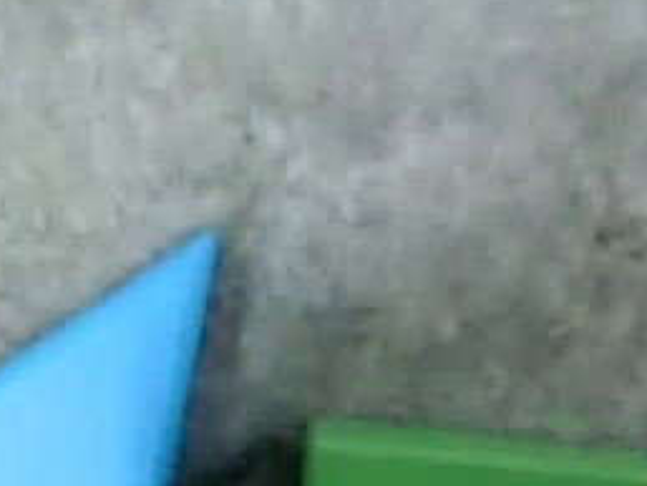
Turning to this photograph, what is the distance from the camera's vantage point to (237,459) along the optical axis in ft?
0.370

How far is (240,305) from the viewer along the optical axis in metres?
0.113

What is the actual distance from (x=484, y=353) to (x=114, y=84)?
0.147 ft

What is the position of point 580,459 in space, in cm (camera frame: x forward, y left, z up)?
(10.5, -2.4, -2.0)

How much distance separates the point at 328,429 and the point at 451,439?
0.012 m

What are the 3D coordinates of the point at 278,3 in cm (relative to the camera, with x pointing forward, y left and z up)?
(10.9, 0.4, 2.3)

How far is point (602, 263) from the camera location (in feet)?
0.371

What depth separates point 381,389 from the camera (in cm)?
11.5

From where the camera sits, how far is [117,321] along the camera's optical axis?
0.105 meters

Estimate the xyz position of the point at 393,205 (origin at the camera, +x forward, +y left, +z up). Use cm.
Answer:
(11.2, -0.7, 0.4)

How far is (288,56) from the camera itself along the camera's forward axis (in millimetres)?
110

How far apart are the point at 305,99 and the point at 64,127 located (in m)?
0.023

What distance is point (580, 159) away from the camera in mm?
112

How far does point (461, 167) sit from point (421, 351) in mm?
19

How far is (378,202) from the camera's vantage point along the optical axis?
112 millimetres

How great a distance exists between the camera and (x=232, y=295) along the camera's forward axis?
0.370 feet

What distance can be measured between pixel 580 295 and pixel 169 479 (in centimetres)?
4.5

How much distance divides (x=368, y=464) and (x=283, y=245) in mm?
23
